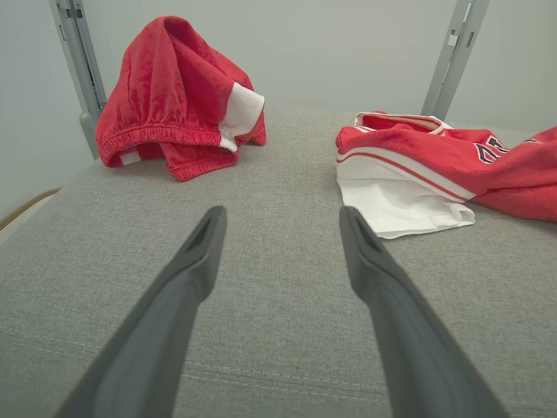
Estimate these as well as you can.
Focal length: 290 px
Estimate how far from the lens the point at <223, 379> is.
19.3 cm

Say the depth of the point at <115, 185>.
30.6 cm

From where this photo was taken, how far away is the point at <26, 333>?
19.9 cm

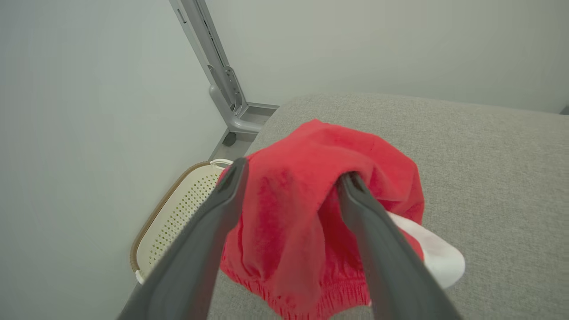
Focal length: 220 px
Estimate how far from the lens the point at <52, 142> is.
33.3 cm

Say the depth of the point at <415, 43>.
50.1 cm

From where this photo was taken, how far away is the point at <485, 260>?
17.8 cm

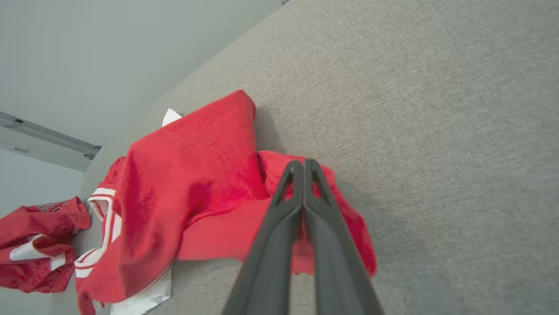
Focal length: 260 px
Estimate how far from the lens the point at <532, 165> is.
13.9 cm

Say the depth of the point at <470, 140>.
16.1 cm

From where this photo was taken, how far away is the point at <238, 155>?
19.9 cm

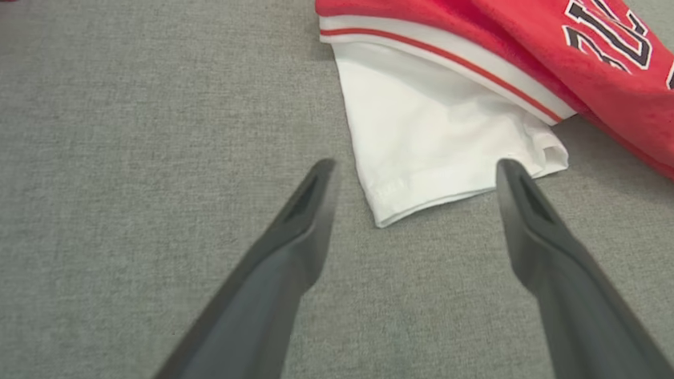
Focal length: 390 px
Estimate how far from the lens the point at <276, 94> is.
21.4 cm

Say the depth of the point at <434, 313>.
17.8 cm

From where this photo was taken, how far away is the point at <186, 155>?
19.5 cm

